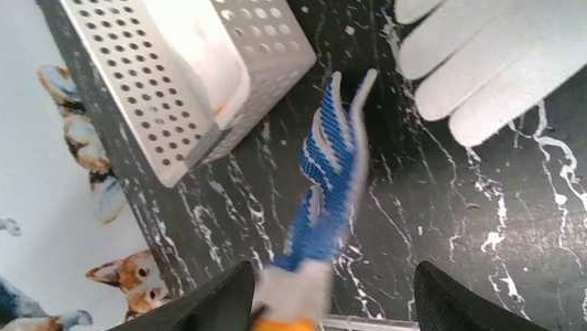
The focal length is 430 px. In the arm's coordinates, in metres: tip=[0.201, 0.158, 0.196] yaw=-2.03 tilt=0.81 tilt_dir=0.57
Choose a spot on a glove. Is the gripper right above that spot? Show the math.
Glove: at (292, 290)
Where the gripper would land: (532, 146)
Offset right in the image ≈ -0.081 m
Offset up in the image ≈ -0.078 m
Image right, in the arm's axes = (cos(yaw), sin(yaw)) = (cos(-2.03), sin(-2.03)) = (-0.443, -0.896)
Image up, in the arm's axes = (-sin(yaw), cos(yaw)) = (0.896, -0.443)
Move = offset right × image right + offset up × image up = -0.081 × (-0.443, -0.896) + (-0.078) × (0.896, -0.443) = (-0.034, 0.107) m
Goal = tip + move = (0.201, 0.158) + (-0.034, 0.107) = (0.167, 0.265) m
Length of the move = √((-0.034)² + 0.107²) = 0.112 m
Lined up (within 0.02 m)? 0.112 ≥ 0.02, so no
